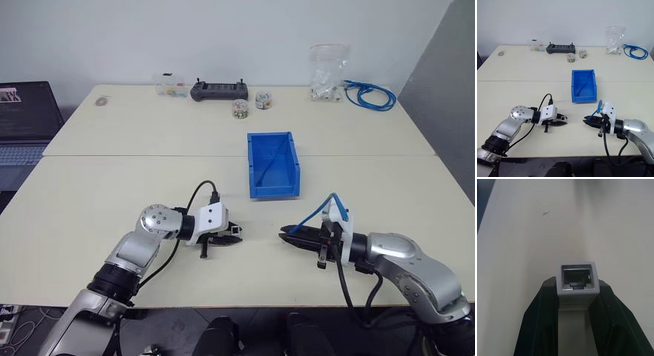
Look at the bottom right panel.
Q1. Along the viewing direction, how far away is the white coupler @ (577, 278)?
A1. 7.6 centimeters, roughly.

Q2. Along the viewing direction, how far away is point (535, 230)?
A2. 13.5 centimeters, roughly.

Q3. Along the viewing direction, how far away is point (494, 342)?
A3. 9.4 centimeters, roughly.

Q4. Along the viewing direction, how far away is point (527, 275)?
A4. 11.4 centimeters, roughly.

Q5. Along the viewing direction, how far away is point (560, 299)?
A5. 7.7 centimeters, roughly.

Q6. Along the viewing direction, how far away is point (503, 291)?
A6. 10.8 centimeters, roughly.

